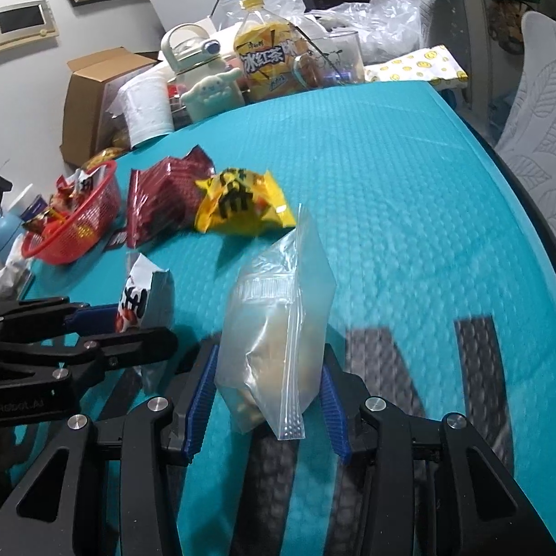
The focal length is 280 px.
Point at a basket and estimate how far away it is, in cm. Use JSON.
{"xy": [90, 222], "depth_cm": 26.8}
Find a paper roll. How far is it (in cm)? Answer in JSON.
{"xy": [142, 99], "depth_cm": 37.1}
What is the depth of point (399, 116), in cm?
24.3
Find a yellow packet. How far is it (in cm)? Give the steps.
Location: (243, 201)
Edge pixels: (202, 201), (286, 203)
Apparent size = √((286 - 202)² + (203 - 201)²) = 84 px
Actual size ≈ 6.2 cm
Distance from the camera = focal length · actual size / apparent size = 280 · 6.2 / 84 = 20.7 cm
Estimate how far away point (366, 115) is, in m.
0.26
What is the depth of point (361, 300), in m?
0.15
